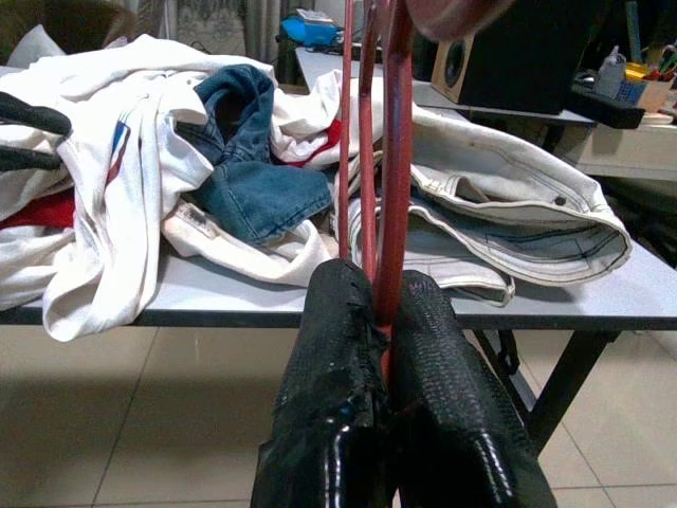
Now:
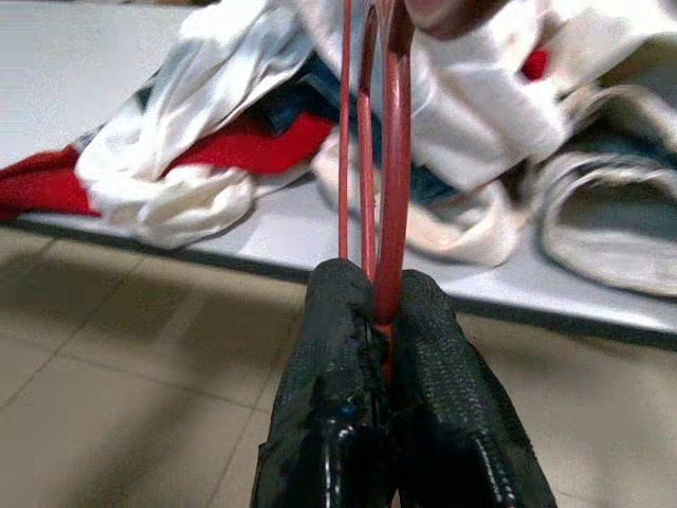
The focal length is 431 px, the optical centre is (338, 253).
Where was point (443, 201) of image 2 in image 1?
[275, 239]
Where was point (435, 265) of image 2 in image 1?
[273, 291]
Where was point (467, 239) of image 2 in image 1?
[295, 266]
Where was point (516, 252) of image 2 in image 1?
hidden
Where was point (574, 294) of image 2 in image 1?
hidden
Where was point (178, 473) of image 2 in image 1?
out of view
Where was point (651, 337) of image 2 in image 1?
hidden
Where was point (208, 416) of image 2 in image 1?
out of view
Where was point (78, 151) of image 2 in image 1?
out of view
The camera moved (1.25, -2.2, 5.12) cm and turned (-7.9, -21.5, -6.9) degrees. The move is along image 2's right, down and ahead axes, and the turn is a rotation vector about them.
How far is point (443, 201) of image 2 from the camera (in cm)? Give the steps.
Match in image 1: (275, 239)
Lens distortion: small
Corrected for the turn = (275, 239) rotated by (7.9, 21.5, 6.9) degrees = (445, 180)
Shift in y = 180 − 201 = -21 px
Pixels from centre = 180 − 253 = -73 px
Depth = (focal length × move down − pixels from centre × move ahead) / shift = (431 × (-2.2) − (-73) × 5.12) / (-21) = (-948.2 − (-373.76)) / (-21) = -574.44 / (-21) = 27.4 cm
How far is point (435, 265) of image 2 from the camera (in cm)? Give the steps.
Match in image 1: (273, 291)
Lens distortion: small
Corrected for the turn = (273, 291) rotated by (7.9, 21.5, 6.9) degrees = (436, 233)
Shift in y = 233 − 265 = -32 px
Pixels from centre = 233 − 253 = -20 px
Depth = (focal length × move down − pixels from centre × move ahead) / shift = (431 × (-2.2) − (-20) × 5.12) / (-32) = (-948.2 − (-102.4)) / (-32) = -845.8 / (-32) = 26.4 cm
